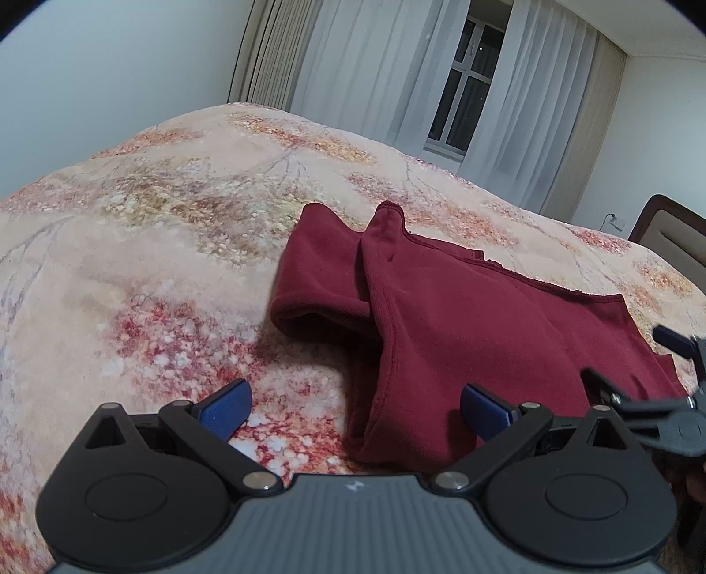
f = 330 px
pixel (430, 336) distance from lens:
0.169 m
viewer distance to pixel (435, 156):
2.452 m
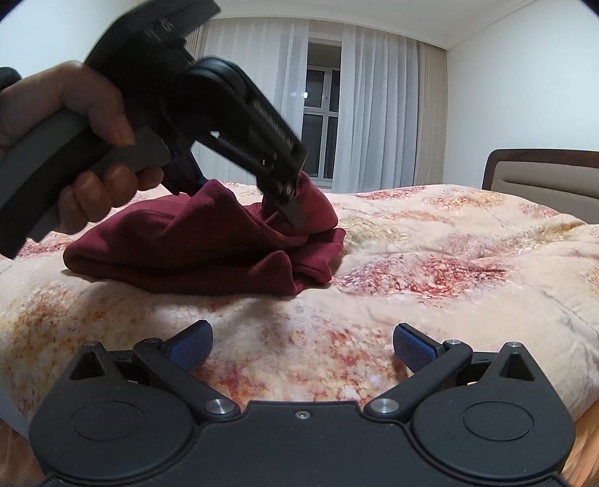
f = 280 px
pixel (449, 208) distance from lens:
0.722 m
viewer distance to pixel (207, 327):
0.126 m
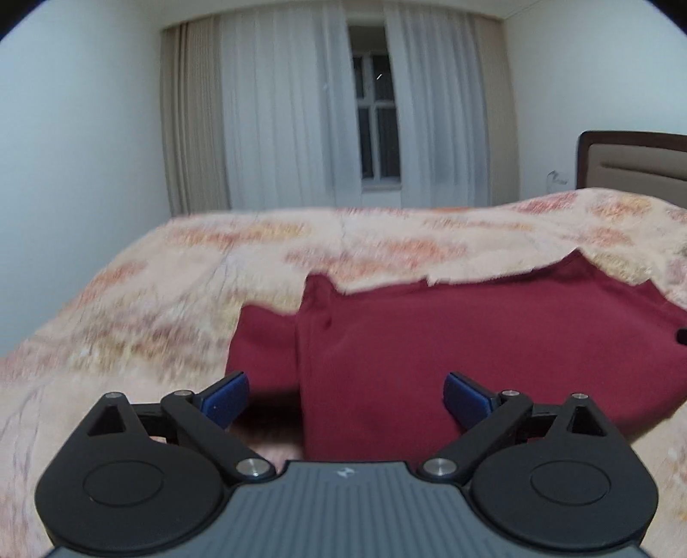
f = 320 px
pixel (307, 152) distance from lens:
2.413 m
viewer distance to pixel (293, 47):
2.040 m
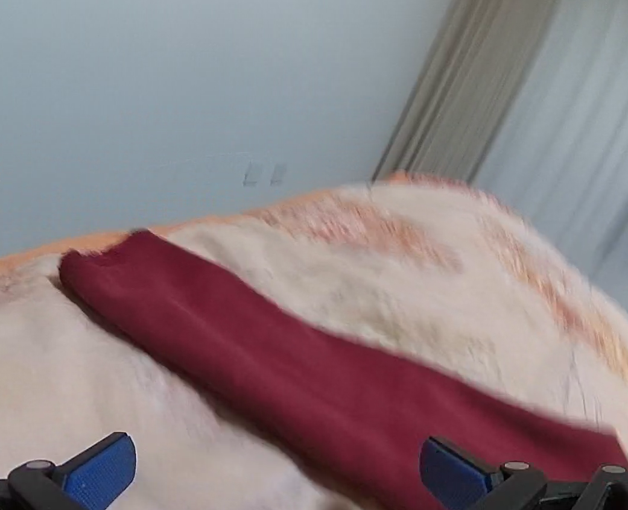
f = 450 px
pixel (493, 503) distance from lens:
0.073 m
viewer distance to pixel (196, 385):
0.172 m
